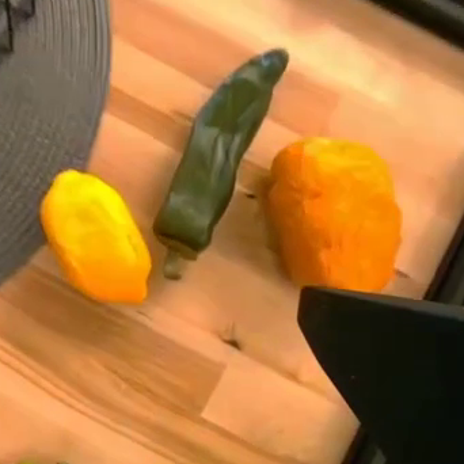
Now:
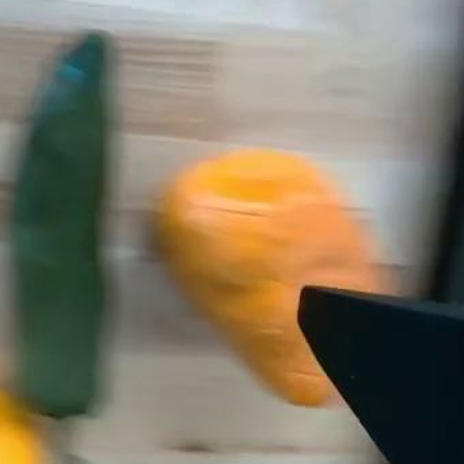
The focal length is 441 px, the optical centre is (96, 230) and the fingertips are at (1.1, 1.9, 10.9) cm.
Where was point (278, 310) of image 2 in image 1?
[337, 212]
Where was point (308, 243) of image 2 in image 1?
[367, 186]
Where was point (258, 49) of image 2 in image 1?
[361, 105]
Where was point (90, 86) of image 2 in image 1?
[270, 73]
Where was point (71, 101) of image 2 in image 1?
[256, 76]
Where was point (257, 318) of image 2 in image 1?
[323, 214]
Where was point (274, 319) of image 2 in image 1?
[334, 217]
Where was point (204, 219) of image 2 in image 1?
[305, 152]
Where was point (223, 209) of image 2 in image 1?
[318, 151]
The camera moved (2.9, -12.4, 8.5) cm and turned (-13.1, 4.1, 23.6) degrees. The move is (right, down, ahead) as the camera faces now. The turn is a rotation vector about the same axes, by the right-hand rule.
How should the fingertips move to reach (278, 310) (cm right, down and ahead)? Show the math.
In image 1: (337, 212)
Lens distortion: small
Corrected for the turn = (337, 212) rotated by (13.1, -4.1, -23.6) degrees = (263, 20)
Parallax in y = 20 - 310 = -290 px
Pixels from centre = 20 - 230 = -210 px
Depth = (focal length * move down - pixels from centre * move ahead) / parallax = (441 * (-12.4) - (-210) * 8.5) / (-290) = (-5468.4 - (-1785)) / (-290) = -3683.4 / (-290) = 12.7 cm
Right of the camera = (x - centre x) * depth / focal length = (278 - 96) * 12.7 / 441 = 5.2 cm
Down from the camera = (y - centre y) * depth / focal length = (310 - 230) * 12.7 / 441 = 2.3 cm
Offset = (right, down, depth) - fingertips = (5.2, 2.3, 12.7) - (1.1, 1.9, 10.9) = (4.1, 0.4, 1.8) cm
Is that point where the fingertips would close? no
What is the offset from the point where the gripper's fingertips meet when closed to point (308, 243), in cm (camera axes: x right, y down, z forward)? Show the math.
In image 1: (367, 186)
Lens distortion: small
Corrected for the turn = (367, 186) rotated by (13.1, -4.1, -23.6) degrees = (283, -19)
Parallax in y = -19 - 243 = -262 px
Pixels from centre = -19 - 230 = -249 px
Depth = (focal length * move down - pixels from centre * move ahead) / parallax = (441 * (-12.4) - (-249) * 8.5) / (-262) = (-5468.4 - (-2116.5)) / (-262) = -3351.9 / (-262) = 12.8 cm
Right of the camera = (x - centre x) * depth / focal length = (308 - 96) * 12.8 / 441 = 6.2 cm
Down from the camera = (y - centre y) * depth / focal length = (243 - 230) * 12.8 / 441 = 0.4 cm
Offset = (right, down, depth) - fingertips = (6.2, 0.4, 12.8) - (1.1, 1.9, 10.9) = (5.1, -1.5, 1.9) cm
Is that point where the fingertips would close? no
